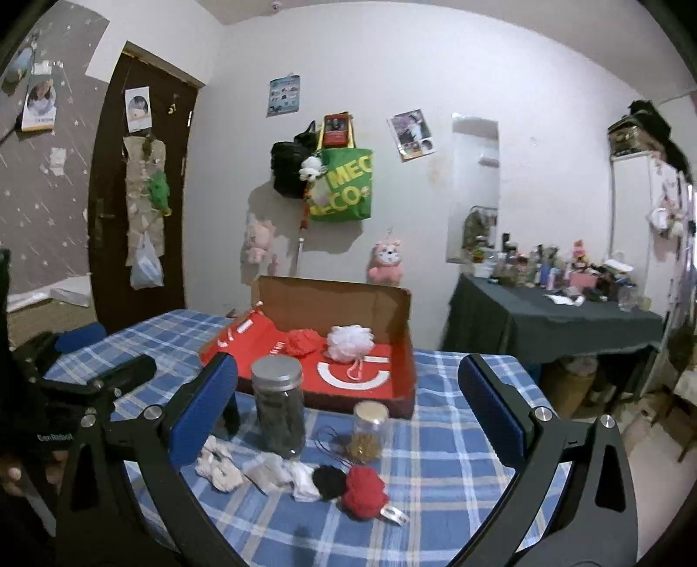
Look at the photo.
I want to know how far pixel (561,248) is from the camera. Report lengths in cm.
It's 130.2 cm away.
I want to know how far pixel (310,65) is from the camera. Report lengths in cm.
It's 131.3 cm away.
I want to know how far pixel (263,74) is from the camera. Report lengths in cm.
It's 136.4 cm away.
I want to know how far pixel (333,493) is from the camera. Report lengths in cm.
It's 21.5 cm away.
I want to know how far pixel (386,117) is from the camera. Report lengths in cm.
It's 133.3 cm away.
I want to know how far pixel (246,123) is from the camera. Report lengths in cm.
It's 145.3 cm away.
